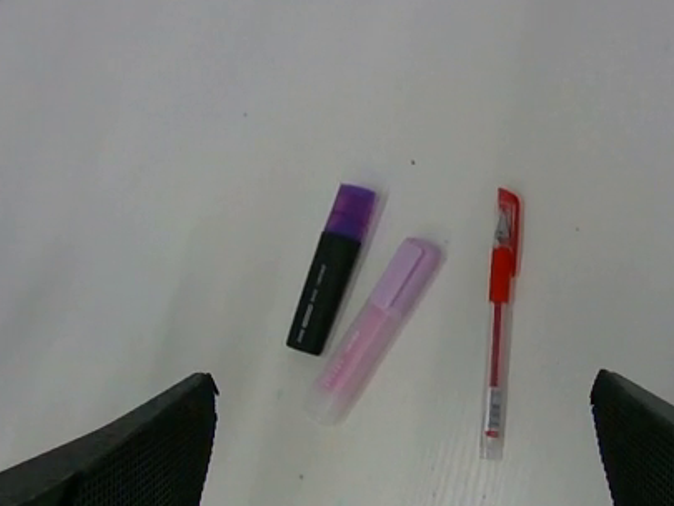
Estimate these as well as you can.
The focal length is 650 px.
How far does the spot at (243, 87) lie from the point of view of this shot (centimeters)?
50.1 cm.
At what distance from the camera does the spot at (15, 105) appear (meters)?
That's 0.649 m.
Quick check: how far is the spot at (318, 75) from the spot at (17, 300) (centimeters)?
My estimate is 30.4 cm.
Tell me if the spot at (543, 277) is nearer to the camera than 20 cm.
No
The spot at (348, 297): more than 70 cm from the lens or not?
No
